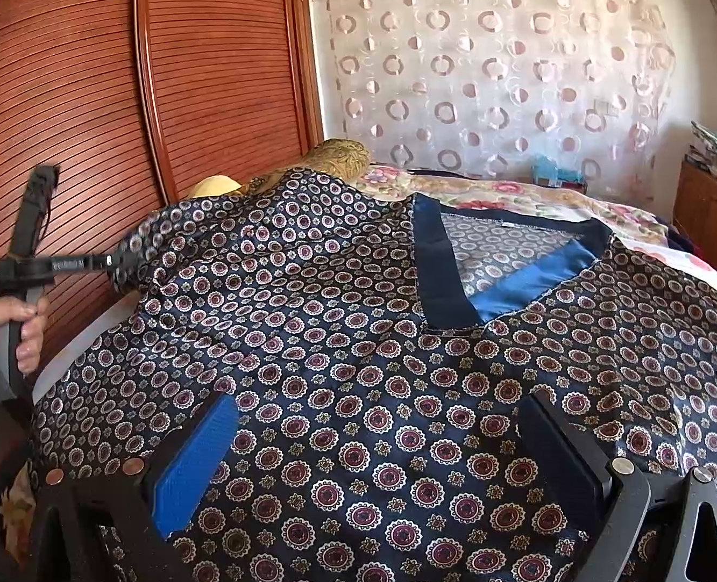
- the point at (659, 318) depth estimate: 18.2 centimetres
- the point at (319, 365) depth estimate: 21.1 centimetres
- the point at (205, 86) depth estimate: 81.5 centimetres
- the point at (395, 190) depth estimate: 127.6 centimetres
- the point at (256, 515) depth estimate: 12.3 centimetres
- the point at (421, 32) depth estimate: 154.8 centimetres
